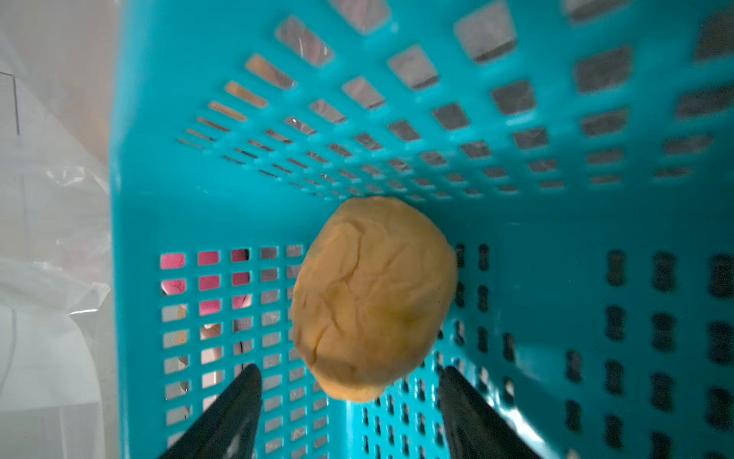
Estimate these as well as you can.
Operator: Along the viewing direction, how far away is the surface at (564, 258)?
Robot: That's 81 millimeters.
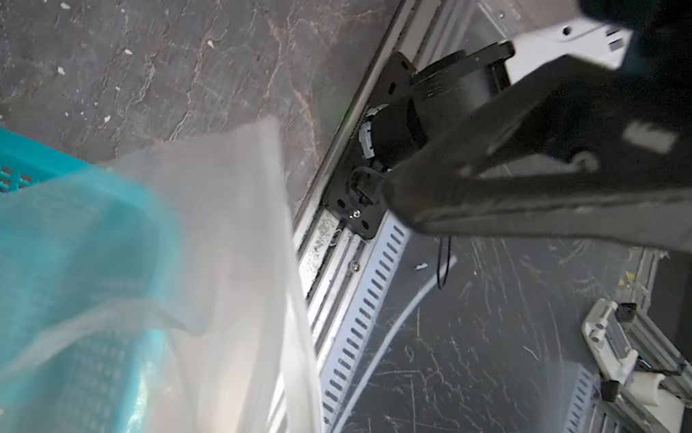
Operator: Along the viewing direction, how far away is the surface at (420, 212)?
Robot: That's 94 millimeters.
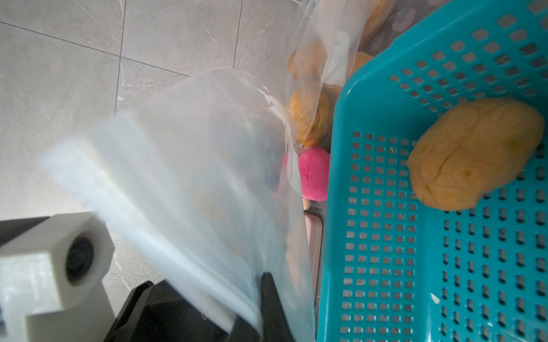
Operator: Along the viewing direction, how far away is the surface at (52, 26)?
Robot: That's 392 millimeters.
